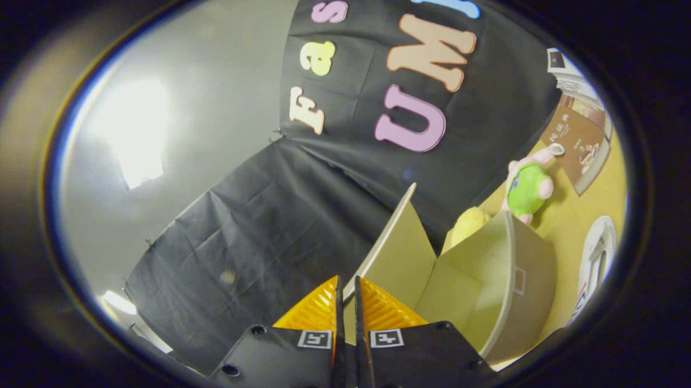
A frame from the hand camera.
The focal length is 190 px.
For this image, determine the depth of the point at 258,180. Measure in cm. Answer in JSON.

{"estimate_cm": 122.0}

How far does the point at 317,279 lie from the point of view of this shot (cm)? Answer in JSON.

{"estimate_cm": 82.2}

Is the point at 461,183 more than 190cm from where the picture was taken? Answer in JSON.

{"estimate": false}

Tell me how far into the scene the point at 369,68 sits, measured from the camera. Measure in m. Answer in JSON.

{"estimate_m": 0.736}

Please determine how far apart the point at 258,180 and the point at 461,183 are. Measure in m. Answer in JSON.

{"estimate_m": 1.216}

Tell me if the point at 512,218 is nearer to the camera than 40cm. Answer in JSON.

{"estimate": true}

